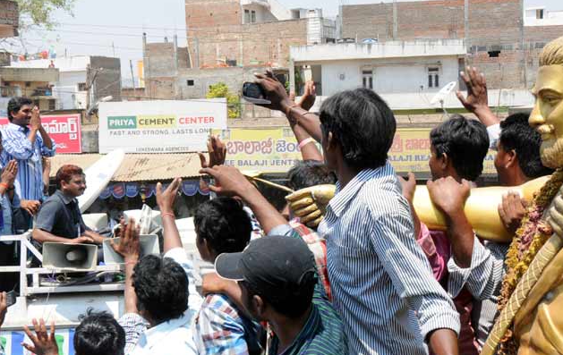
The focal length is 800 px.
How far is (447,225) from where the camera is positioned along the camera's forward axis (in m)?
2.97

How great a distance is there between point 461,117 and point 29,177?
14.5ft

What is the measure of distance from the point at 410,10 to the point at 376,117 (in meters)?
47.1

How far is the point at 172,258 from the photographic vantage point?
141 inches

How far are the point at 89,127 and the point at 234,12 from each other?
23.5 m

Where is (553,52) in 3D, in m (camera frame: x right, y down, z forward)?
(0.78, -0.36, 2.37)

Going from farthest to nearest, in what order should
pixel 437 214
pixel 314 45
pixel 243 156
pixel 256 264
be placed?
pixel 314 45 → pixel 243 156 → pixel 437 214 → pixel 256 264

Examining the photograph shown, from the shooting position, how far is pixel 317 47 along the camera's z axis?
3720 centimetres

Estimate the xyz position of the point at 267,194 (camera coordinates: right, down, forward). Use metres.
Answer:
(-0.37, 0.44, 20.54)

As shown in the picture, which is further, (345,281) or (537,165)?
(537,165)

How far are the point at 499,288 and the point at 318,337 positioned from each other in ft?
3.81

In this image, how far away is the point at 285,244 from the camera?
2331 mm

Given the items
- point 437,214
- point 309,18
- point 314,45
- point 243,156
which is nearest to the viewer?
point 437,214

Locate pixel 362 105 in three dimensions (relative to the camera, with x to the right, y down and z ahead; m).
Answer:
(0.26, -0.23, 2.56)

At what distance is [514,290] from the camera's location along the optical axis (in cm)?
248

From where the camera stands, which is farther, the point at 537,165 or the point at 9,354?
the point at 9,354

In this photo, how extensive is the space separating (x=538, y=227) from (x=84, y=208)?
498cm

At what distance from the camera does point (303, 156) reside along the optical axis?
12.8 feet

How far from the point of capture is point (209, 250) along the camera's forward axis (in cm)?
324

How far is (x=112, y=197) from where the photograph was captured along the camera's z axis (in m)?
21.7

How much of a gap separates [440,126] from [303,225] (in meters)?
0.70

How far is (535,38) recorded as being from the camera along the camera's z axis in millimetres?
45997

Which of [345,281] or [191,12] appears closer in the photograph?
[345,281]
